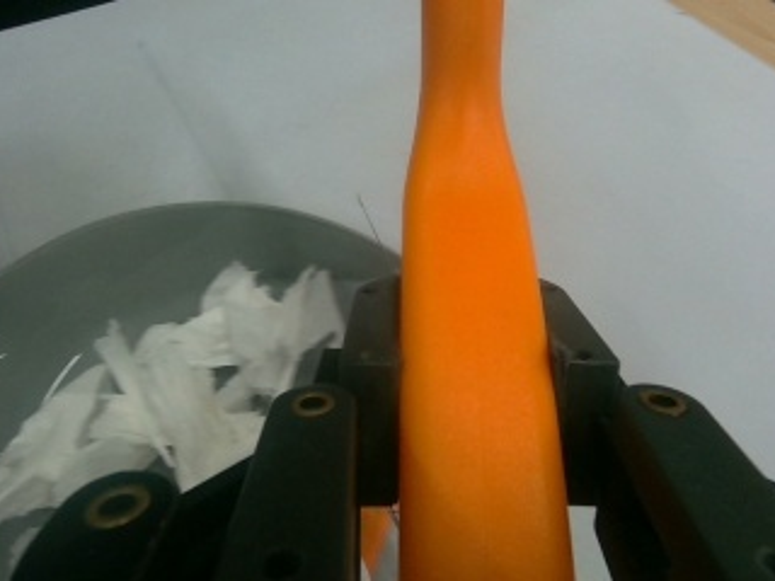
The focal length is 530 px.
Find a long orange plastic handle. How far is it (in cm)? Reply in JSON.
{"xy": [483, 487], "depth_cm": 7.0}
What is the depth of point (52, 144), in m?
0.258
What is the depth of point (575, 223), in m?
0.236
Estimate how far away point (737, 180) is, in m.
0.251
